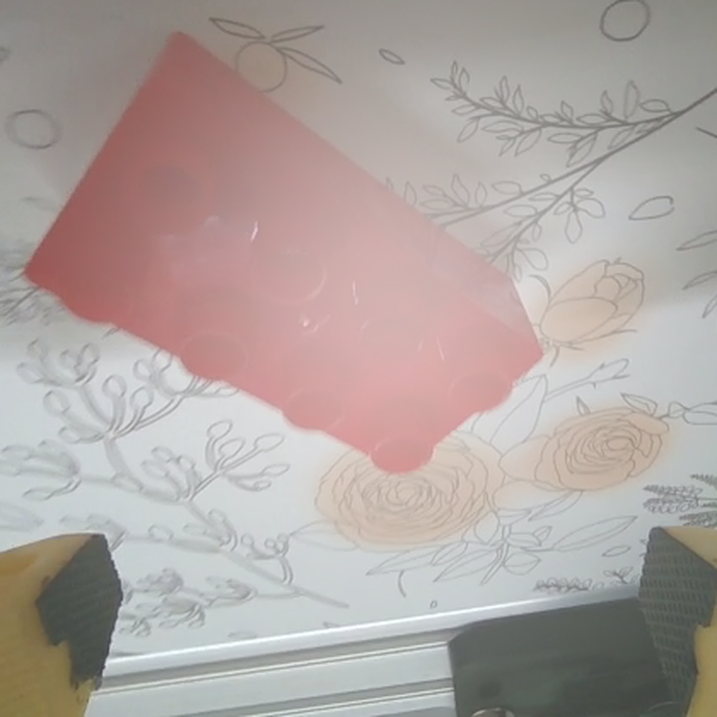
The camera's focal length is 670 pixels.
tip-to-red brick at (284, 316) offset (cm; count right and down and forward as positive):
-1.3, -3.4, +0.8
